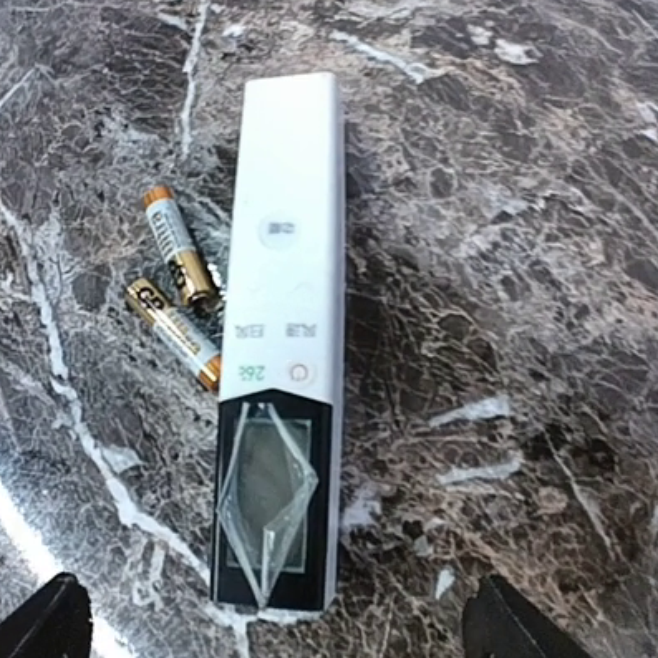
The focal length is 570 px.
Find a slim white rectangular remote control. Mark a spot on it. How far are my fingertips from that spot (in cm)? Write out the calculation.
Where the fingertips would meet: pixel (279, 609), depth ~ 9.4 cm
Slim white rectangular remote control: pixel (284, 320), depth ~ 14.3 cm
Forward = object depth - fingertip depth = 14.3 - 9.4 = 4.9 cm
Right of the fingertips ~ 0.1 cm
Down from the fingertips ~ -5.2 cm
Straight-line distance = sqrt(forward**2 + right**2 + down**2) = sqrt(4.9**2 + 0.1**2 + (-5.2)**2) = 7.1 cm
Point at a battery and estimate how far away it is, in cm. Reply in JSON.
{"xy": [169, 324], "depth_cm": 16.8}
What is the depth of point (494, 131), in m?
0.171
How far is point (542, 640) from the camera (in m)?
0.067
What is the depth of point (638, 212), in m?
0.153
